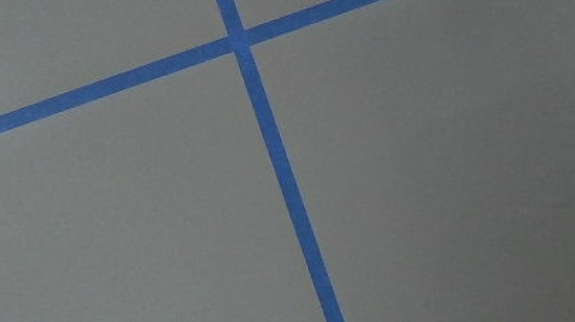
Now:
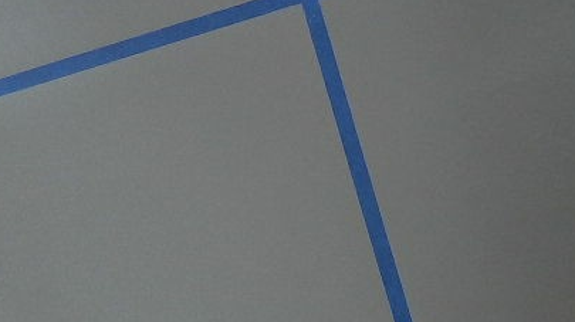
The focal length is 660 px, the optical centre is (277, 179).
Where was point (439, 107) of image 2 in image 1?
[372, 147]
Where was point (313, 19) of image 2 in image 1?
[245, 66]
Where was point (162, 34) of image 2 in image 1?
[98, 87]
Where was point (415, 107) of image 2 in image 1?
[349, 148]
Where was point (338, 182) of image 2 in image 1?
[278, 225]
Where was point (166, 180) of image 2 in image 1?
[108, 231]
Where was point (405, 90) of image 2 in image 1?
[338, 132]
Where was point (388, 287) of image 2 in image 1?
out of view
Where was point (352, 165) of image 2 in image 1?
[291, 208]
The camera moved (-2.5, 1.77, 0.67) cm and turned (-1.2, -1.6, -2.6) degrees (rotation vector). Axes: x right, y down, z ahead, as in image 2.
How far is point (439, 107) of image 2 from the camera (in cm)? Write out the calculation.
Same point in image 1: (372, 147)
Lens distortion: small
Without the rotation = (372, 147) rotated by (1.2, 1.6, 2.6) degrees = (393, 138)
Parallax in x = 393 - 439 = -46 px
Pixels from centre = 393 - 277 = 116 px
Depth = (focal length * move right - pixels from centre * move ahead) / parallax = (660 * (-2.5) - 116 * 0.67) / (-46) = (-1650 - 77.72) / (-46) = -1727.72 / (-46) = 37.6 cm
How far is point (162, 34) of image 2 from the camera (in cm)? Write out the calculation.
Same point in image 1: (98, 87)
Lens distortion: small
Without the rotation = (98, 87) rotated by (1.2, 1.6, 2.6) degrees = (122, 66)
Parallax in x = 122 - 162 = -40 px
Pixels from centre = 122 - 277 = -155 px
Depth = (focal length * move right - pixels from centre * move ahead) / parallax = (660 * (-2.5) - (-155) * 0.67) / (-40) = (-1650 - (-103.85)) / (-40) = -1546.15 / (-40) = 38.7 cm
